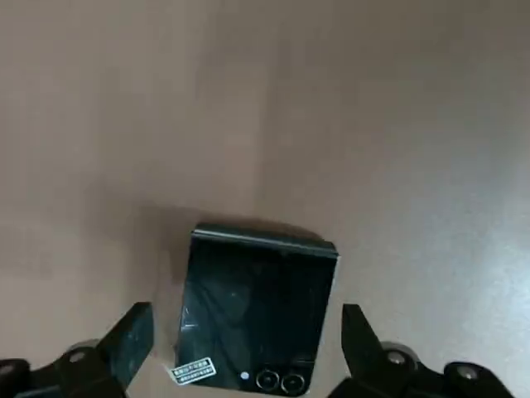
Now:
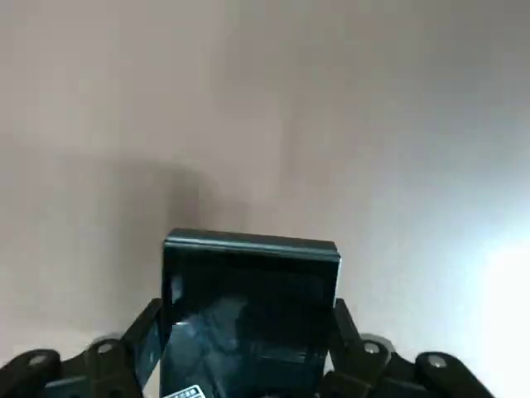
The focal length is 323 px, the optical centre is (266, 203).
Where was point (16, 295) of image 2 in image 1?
hidden
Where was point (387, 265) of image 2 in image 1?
[504, 343]
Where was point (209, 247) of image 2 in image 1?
moved
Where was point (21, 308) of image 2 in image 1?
hidden
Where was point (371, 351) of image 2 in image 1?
on the gripper
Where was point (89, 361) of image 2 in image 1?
on the gripper
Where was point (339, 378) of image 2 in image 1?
on the gripper
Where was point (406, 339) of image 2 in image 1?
out of view
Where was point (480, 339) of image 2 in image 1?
out of view
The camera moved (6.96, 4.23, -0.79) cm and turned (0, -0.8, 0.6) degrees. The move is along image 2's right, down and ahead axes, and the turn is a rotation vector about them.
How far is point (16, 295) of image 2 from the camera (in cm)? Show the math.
Same point in image 1: hidden, so can't triangulate
Estimated depth ~ 19.3 cm
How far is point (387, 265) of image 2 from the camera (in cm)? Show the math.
Same point in image 1: (504, 343)
Lens distortion: small
Corrected for the turn = (504, 343) rotated by (0, 0.8, -0.6) degrees = (513, 342)
Disparity in x = 513 - 387 = 126 px
Pixels from centre = 513 - 266 = 247 px
Depth = (focal length * move right - pixels from centre * move ahead) / disparity = (323 * 6.96 - 247 * (-0.79)) / 126 = (2248.08 - (-195.13)) / 126 = 2443.21 / 126 = 19.4 cm
